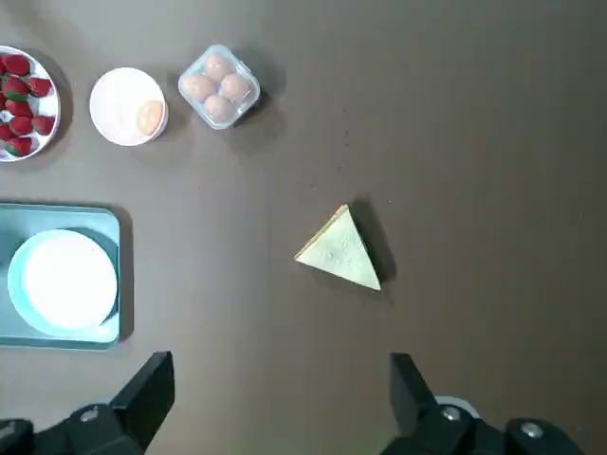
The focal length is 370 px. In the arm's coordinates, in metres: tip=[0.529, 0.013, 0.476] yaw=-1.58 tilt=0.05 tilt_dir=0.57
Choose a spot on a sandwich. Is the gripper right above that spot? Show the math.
Sandwich: at (339, 252)
Spot straight below the gripper: (308, 244)
Error right in the picture ≈ 0.048 m
Error up in the picture ≈ -0.014 m
Picture right, in the arm's axes = (cos(yaw), sin(yaw)) = (cos(-1.58), sin(-1.58)) = (-0.009, -1.000)
Picture up, in the arm's axes = (-sin(yaw), cos(yaw)) = (1.000, -0.009)
Move = error right × picture right + error up × picture up = 0.048 × (-0.009, -1.000) + (-0.014) × (1.000, -0.009) = (-0.014, -0.048) m
Goal = tip + move = (0.529, 0.013) + (-0.014, -0.048) = (0.515, -0.035) m
Length of the move = √((-0.014)² + (-0.048)²) = 0.050 m
Lined up (within 0.02 m)? 0.050 ≥ 0.02, so no
